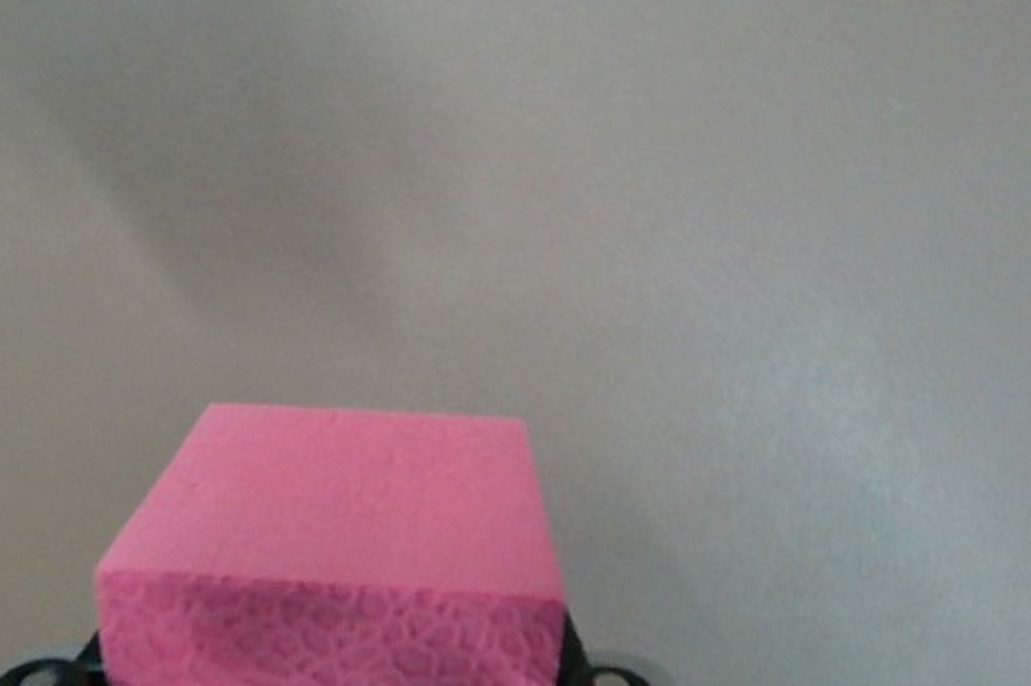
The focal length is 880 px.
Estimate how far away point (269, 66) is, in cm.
28.5
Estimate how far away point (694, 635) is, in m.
0.308
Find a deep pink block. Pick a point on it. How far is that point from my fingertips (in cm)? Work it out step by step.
Where the fingertips would meet: at (350, 629), depth ≈ 16.4 cm
Deep pink block: at (332, 592), depth ≈ 11.0 cm
Ahead = object depth - fingertip depth = 11.0 - 16.4 = -5.4 cm
Right of the fingertips ≈ 0.1 cm
Down from the fingertips ≈ -2.5 cm
Total distance = √(ahead² + right² + down²) = √((-5.4)² + 0.1² + (-2.5)²) = 6.0 cm
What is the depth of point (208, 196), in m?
0.298
